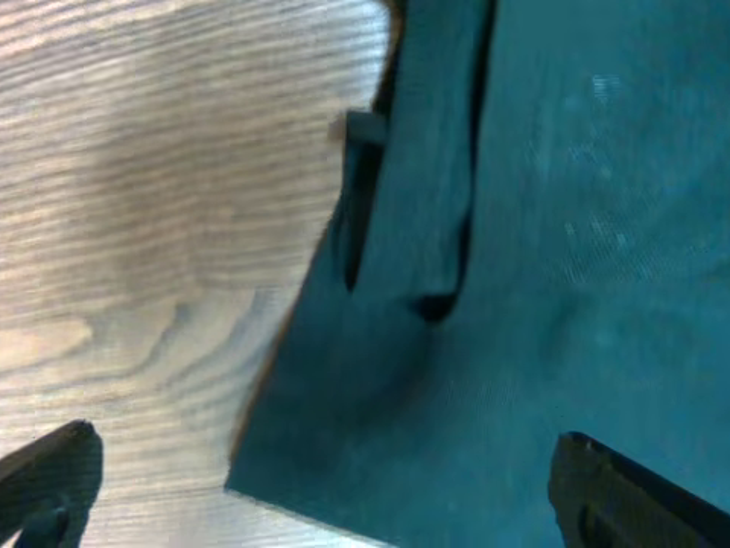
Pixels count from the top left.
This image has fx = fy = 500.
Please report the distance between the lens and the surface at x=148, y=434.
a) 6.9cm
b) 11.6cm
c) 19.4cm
c) 19.4cm

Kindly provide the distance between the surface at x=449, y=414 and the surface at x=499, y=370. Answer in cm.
2.5cm

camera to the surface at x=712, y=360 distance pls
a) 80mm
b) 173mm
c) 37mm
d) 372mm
b) 173mm

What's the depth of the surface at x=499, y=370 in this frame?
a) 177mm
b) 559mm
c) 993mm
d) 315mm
a) 177mm

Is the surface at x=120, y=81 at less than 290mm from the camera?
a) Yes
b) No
a) Yes

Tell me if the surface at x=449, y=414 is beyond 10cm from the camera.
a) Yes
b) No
a) Yes

